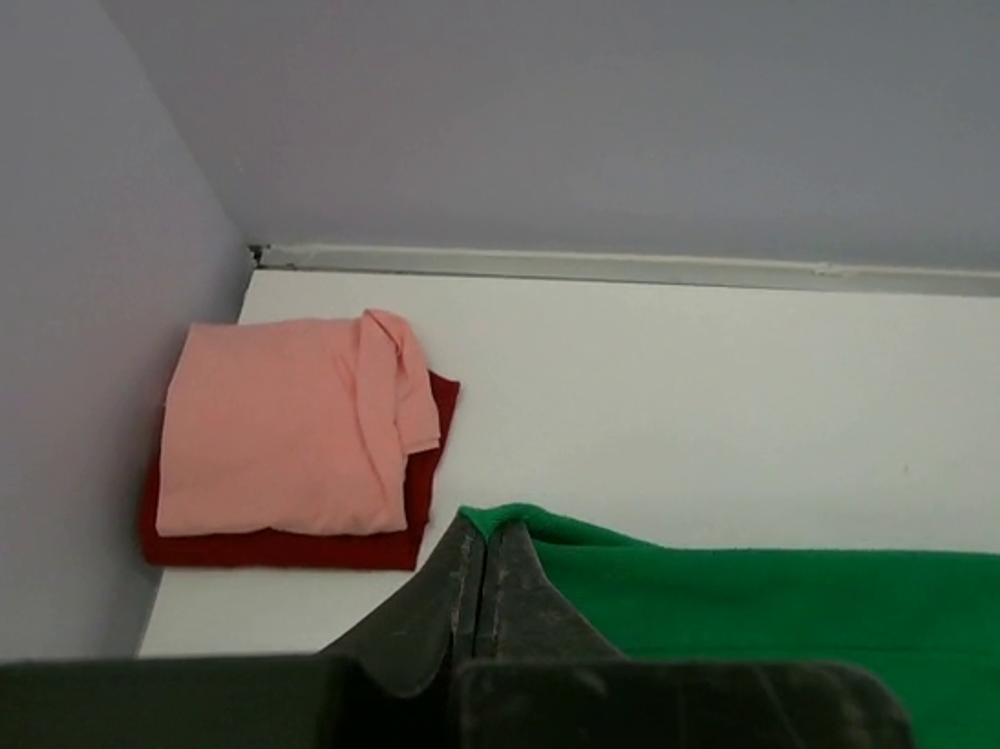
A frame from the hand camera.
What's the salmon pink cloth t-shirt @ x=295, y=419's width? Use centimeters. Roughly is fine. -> Close to 23 centimeters.
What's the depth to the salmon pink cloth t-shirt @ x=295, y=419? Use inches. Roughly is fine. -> About 24 inches.
